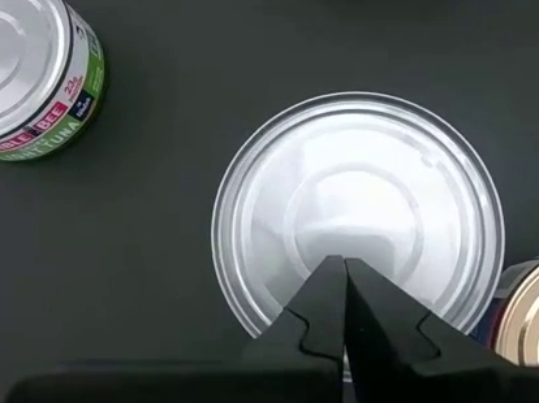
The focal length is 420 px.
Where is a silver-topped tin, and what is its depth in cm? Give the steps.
Location: (358, 182)
Endpoints: (214, 216), (500, 209)
Size in pixels = √((500 − 214)² + (216 − 209)²) = 286 px
Real size ≈ 8.4 cm
Distance from the camera = focal length × real size ÷ size in pixels = 420 × 8.4 ÷ 286 = 12.3 cm
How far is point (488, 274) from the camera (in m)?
0.120
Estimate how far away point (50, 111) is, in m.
0.180
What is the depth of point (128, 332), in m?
0.189
